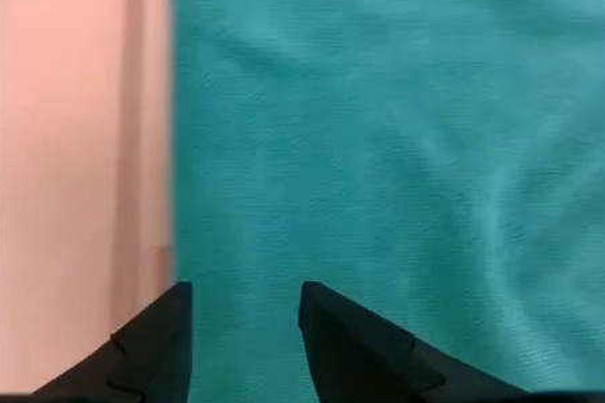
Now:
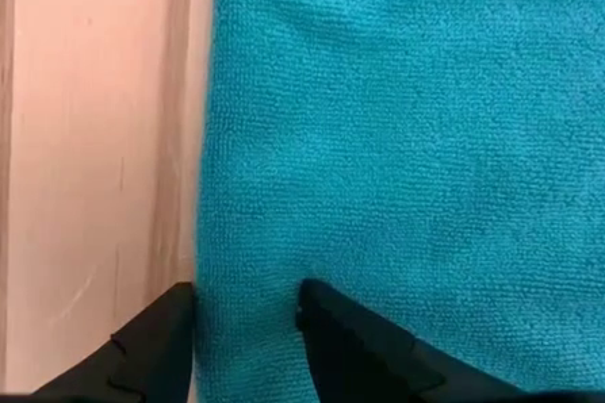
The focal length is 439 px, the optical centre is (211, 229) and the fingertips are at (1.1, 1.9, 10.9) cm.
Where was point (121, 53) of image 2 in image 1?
[87, 70]
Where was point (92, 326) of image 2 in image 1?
[68, 308]
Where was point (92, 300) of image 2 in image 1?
[67, 286]
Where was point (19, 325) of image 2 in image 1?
[5, 308]
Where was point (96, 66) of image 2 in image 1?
[66, 82]
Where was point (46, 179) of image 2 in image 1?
[26, 181]
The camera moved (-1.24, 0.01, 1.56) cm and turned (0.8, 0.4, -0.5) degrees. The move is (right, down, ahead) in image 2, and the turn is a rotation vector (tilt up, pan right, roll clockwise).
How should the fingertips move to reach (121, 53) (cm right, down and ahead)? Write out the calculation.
Match in image 1: (87, 70)
Lens distortion: small
Corrected for the turn = (87, 70) rotated by (-0.8, -0.4, 0.5) degrees = (86, 76)
Disparity in x = 86 - 121 = -35 px
Pixels from centre = 86 - 211 = -125 px
Depth = (focal length * move right - pixels from centre * move ahead) / disparity = (439 * (-1.24) - (-125) * 1.56) / (-35) = (-544.36 - (-195)) / (-35) = -349.36 / (-35) = 10.0 cm
Right of the camera = (x - centre x) * depth / focal length = (121 - 211) * 10.0 / 439 = -2.1 cm
Down from the camera = (y - centre y) * depth / focal length = (53 - 229) * 10.0 / 439 = -4.0 cm
From the fingertips = (right, down, depth) - fingertips = (-2.1, -4.0, 10.0) - (1.1, 1.9, 10.9) = (-3.2, -5.9, -0.9) cm
Between the fingers? no
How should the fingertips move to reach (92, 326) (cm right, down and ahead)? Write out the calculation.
Match in image 1: (68, 308)
Lens distortion: small
Corrected for the turn = (68, 308) rotated by (-0.8, -0.4, 0.5) degrees = (64, 313)
Disparity in x = 64 - 92 = -28 px
Pixels from centre = 64 - 211 = -147 px
Depth = (focal length * move right - pixels from centre * move ahead) / disparity = (439 * (-1.24) - (-147) * 1.56) / (-28) = (-544.36 - (-229.32)) / (-28) = -315.04 / (-28) = 11.3 cm
Right of the camera = (x - centre x) * depth / focal length = (92 - 211) * 11.3 / 439 = -3.1 cm
Down from the camera = (y - centre y) * depth / focal length = (326 - 229) * 11.3 / 439 = 2.5 cm
From the fingertips = (right, down, depth) - fingertips = (-3.1, 2.5, 11.3) - (1.1, 1.9, 10.9) = (-4.2, 0.6, 0.4) cm
Between the fingers? maybe
